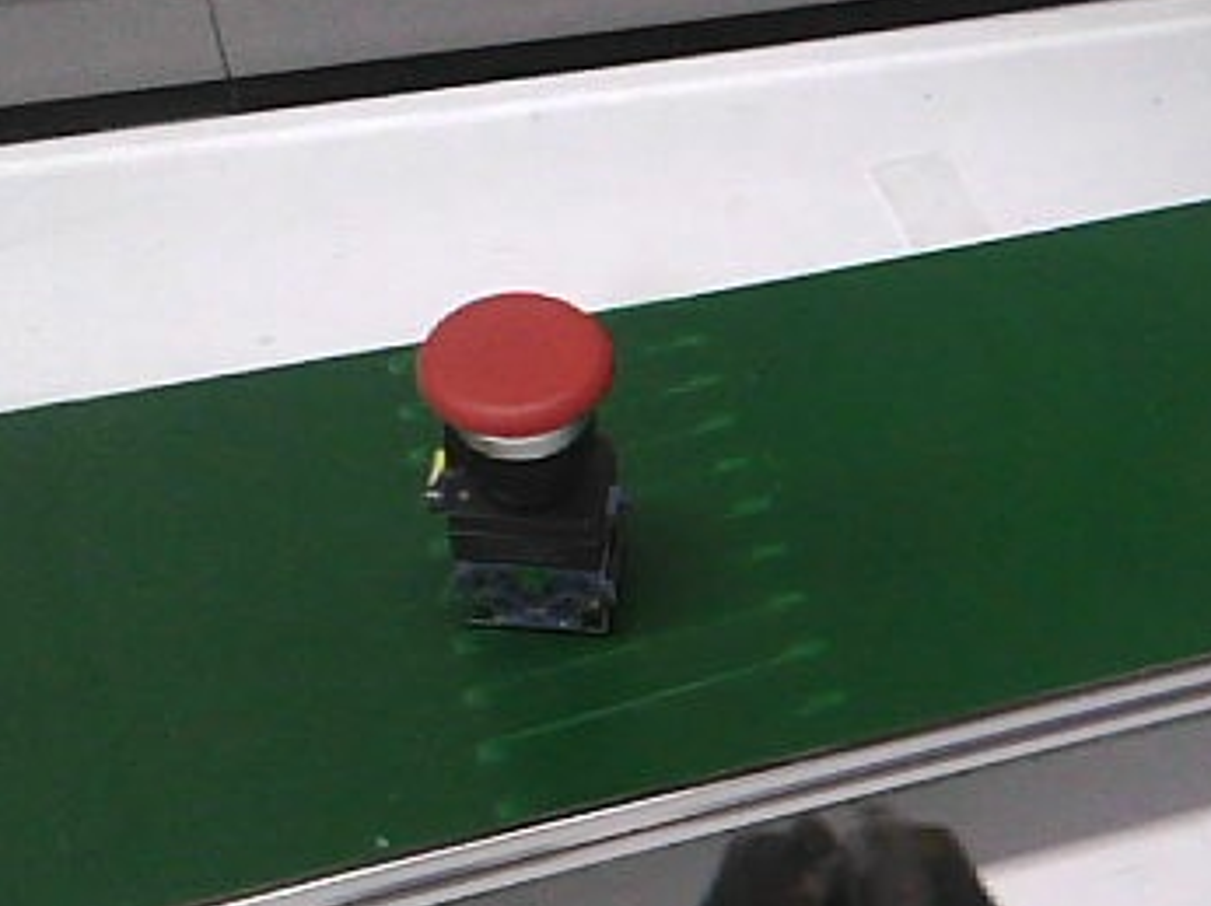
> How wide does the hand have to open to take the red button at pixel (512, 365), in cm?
roughly 3.7 centimetres
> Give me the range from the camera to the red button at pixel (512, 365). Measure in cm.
32.9 centimetres from the camera.
